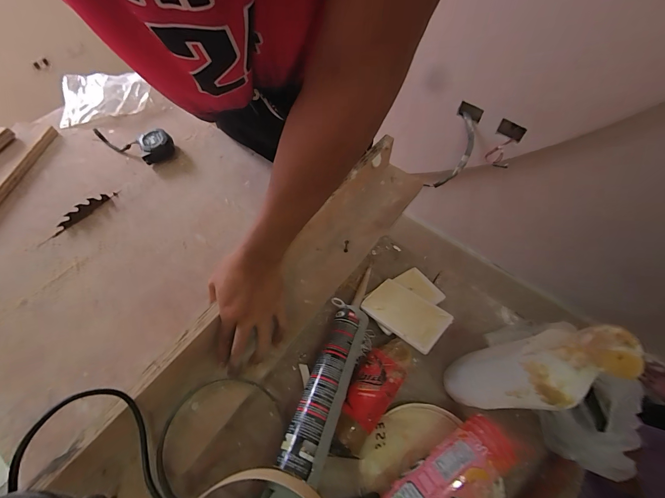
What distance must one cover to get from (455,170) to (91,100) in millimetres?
1074

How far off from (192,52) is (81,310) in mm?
479

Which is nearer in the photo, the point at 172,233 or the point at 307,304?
the point at 307,304

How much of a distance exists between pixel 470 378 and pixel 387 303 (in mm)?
151

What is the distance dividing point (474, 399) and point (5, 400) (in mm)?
642

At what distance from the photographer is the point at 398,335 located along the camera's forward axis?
1.458 feet

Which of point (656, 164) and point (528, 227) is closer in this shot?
point (656, 164)

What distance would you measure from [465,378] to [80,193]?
2.523ft

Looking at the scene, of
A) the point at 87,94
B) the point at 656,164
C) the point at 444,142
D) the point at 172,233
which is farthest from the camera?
the point at 444,142

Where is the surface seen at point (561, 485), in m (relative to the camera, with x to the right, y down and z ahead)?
(0.673, 0.698, 0.887)

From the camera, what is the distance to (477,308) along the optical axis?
1.682 ft

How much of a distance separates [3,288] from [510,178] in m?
1.53

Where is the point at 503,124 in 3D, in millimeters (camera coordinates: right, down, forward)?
(537, -392, 947)

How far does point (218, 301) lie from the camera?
1.332 feet

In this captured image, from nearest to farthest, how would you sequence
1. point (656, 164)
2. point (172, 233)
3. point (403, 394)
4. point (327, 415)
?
point (327, 415), point (403, 394), point (172, 233), point (656, 164)

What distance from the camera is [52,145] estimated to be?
675 millimetres

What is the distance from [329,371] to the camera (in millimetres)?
395

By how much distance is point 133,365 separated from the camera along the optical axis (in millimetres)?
457

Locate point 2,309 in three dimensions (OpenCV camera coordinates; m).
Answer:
(-0.540, 0.098, 0.493)

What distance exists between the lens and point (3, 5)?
1508 mm

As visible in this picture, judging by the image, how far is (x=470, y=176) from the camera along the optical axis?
1.39 meters

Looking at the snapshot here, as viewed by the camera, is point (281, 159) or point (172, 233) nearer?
point (281, 159)

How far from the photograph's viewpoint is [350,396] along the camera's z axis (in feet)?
1.30
